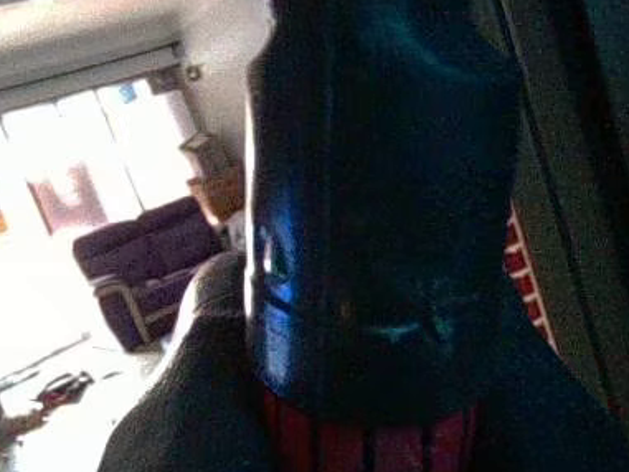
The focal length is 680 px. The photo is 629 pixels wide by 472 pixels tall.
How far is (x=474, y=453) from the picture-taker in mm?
60

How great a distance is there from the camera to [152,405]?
65 mm

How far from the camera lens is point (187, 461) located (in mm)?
58

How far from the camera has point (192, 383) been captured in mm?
65

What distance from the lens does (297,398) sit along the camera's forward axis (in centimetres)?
5.9

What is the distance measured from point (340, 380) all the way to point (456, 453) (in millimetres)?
12

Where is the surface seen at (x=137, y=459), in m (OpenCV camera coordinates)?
(-0.016, 0.020, 0.060)

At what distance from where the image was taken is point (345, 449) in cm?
5.9

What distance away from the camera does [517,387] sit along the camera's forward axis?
0.06 meters

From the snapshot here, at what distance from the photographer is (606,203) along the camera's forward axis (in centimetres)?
54.3

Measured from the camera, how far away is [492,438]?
0.194 feet

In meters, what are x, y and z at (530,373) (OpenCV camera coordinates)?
(0.020, 0.013, 0.064)

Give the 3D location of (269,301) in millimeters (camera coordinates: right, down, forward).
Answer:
(-4, 6, 59)
